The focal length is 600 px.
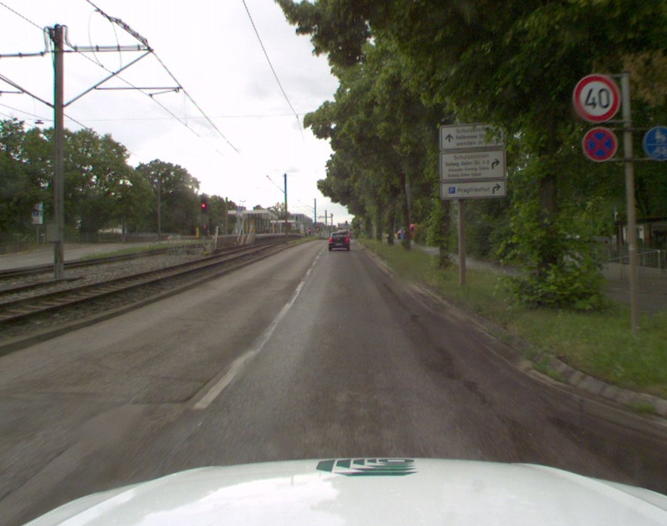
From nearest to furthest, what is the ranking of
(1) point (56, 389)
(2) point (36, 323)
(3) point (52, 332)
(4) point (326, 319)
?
(1) point (56, 389)
(3) point (52, 332)
(2) point (36, 323)
(4) point (326, 319)

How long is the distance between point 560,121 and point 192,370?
8226 millimetres

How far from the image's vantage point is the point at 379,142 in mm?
30309

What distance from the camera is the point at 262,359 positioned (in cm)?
765

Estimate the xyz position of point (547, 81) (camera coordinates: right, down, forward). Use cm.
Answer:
(366, -305, 985)

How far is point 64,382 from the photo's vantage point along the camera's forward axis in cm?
649

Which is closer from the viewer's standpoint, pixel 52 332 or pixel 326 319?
pixel 52 332

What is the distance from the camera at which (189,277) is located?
66.2 ft

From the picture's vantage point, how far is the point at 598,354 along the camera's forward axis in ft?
19.8

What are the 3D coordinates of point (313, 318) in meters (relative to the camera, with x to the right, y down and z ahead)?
(-0.34, 1.05, 11.73)

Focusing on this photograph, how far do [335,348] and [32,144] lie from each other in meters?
74.8

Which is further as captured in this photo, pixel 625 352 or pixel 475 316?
pixel 475 316

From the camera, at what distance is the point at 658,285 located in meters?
15.2

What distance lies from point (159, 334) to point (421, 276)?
33.1ft

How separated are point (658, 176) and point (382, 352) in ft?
98.7

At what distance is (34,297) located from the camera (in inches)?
538

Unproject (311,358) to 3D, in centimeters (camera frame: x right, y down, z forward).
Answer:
(-26, 122, 784)

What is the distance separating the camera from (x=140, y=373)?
6.98 metres

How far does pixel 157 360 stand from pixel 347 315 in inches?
198

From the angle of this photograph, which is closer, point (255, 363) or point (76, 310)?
point (255, 363)

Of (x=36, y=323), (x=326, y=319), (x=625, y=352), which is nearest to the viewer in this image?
(x=625, y=352)

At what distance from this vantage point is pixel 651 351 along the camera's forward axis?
20.0ft

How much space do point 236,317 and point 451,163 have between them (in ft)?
23.7
